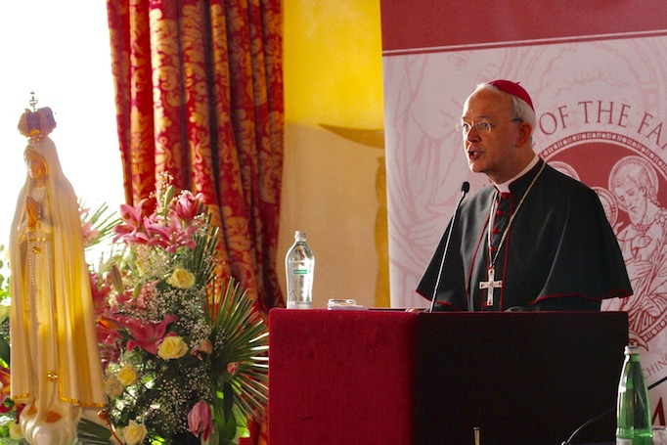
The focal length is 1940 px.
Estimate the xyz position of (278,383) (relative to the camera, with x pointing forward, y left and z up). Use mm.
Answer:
(4953, 141, -413)

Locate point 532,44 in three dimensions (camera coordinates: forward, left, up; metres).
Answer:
(8.32, -0.86, 0.76)

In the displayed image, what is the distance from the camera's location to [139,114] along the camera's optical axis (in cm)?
902

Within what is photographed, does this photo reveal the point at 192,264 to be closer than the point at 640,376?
No

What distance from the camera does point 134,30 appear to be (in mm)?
9047

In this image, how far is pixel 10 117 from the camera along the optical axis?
870cm

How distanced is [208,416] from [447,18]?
2.91m

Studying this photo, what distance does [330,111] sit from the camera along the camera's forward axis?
9.90m

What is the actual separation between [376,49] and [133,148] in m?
1.49

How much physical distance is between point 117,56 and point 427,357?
4.97 metres

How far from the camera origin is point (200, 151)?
902 centimetres

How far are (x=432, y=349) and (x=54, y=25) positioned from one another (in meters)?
5.04

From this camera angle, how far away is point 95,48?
927 centimetres

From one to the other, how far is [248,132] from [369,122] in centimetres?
74

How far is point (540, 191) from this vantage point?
6.54m

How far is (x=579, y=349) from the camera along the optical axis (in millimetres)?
4797

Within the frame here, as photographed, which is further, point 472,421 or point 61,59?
point 61,59

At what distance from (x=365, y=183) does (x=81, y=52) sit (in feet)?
5.34

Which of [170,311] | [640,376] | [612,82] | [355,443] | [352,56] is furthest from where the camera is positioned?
[352,56]

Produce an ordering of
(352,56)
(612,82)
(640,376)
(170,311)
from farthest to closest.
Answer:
1. (352,56)
2. (612,82)
3. (170,311)
4. (640,376)

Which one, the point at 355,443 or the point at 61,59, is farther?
the point at 61,59

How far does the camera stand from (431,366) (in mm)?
4410

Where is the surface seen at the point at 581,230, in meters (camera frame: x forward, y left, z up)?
(6.11, -0.78, -0.02)
